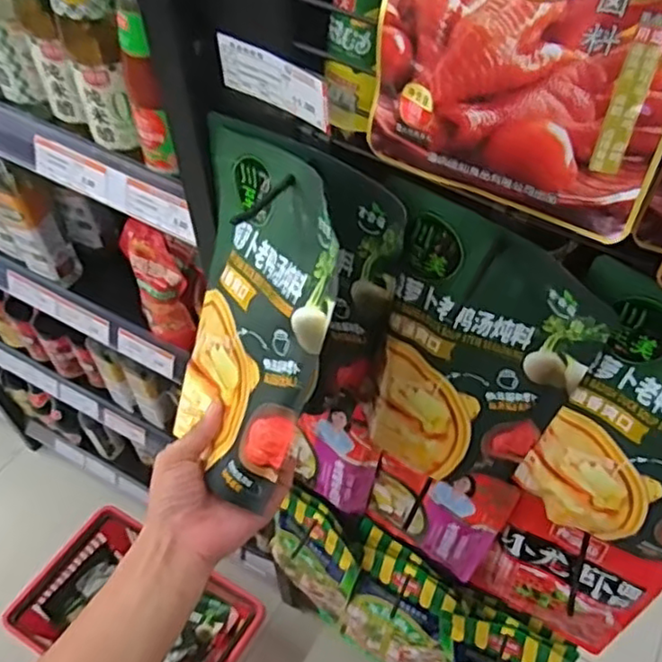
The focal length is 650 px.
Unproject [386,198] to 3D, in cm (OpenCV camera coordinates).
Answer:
(4.1, -9.3, 47.1)

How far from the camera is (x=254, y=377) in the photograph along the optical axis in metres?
0.502

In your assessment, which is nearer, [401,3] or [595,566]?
[401,3]

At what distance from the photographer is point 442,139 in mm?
334

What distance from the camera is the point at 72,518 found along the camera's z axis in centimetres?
166.3

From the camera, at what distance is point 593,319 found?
1.366ft

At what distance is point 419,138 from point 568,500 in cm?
33.6

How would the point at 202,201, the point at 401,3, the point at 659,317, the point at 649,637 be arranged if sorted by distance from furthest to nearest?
the point at 649,637 → the point at 202,201 → the point at 659,317 → the point at 401,3

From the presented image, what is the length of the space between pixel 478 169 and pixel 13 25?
49.6 centimetres

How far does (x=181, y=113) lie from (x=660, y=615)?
1459mm

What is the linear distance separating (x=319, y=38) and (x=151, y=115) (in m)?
0.193

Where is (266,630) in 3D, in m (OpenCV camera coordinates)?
(-0.139, 0.658, 1.400)

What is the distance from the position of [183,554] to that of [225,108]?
0.332 metres

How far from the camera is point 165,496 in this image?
501 millimetres

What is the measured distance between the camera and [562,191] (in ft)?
1.035

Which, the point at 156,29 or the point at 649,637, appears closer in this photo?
the point at 156,29

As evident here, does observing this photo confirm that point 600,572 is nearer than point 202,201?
No

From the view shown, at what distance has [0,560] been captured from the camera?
1.657 meters

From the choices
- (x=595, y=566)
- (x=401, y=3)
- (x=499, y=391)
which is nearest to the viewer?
(x=401, y=3)

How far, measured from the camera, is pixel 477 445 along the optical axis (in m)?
0.551

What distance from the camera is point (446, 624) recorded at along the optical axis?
85.9 centimetres

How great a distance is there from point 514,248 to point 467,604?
2.008 feet

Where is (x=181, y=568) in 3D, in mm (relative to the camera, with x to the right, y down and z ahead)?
(-109, 175, 477)
